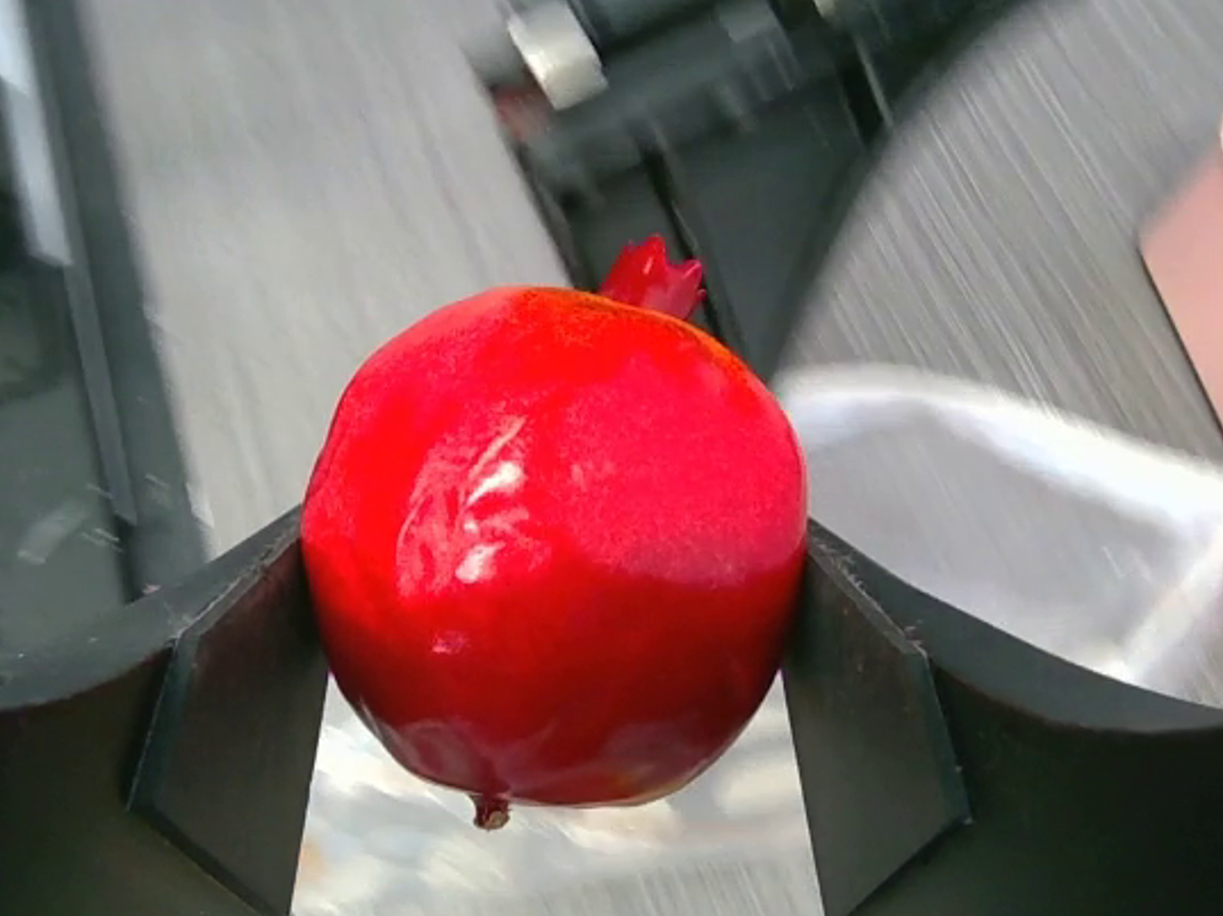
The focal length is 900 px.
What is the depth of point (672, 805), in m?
0.372
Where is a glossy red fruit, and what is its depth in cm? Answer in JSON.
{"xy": [550, 545], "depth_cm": 9.9}
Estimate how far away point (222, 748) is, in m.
0.095
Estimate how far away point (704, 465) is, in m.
0.110
